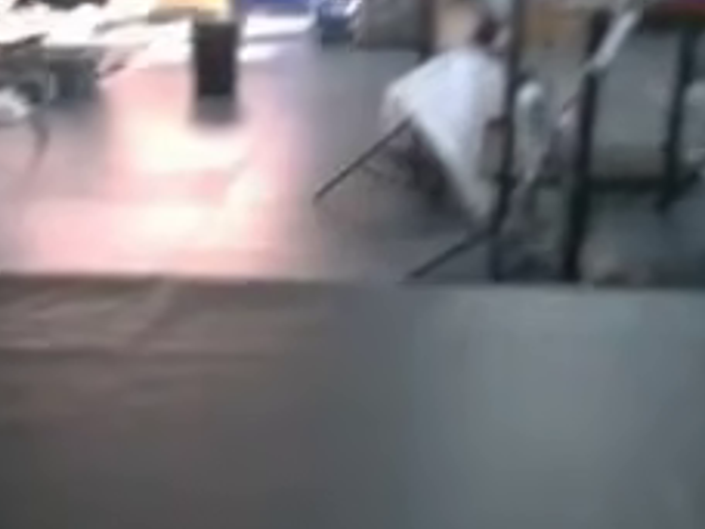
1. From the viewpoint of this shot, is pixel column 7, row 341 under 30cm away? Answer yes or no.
no
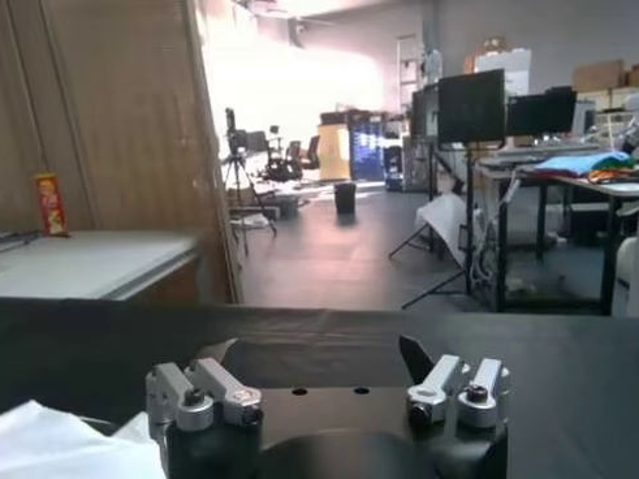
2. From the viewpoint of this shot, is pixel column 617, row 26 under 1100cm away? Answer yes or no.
yes
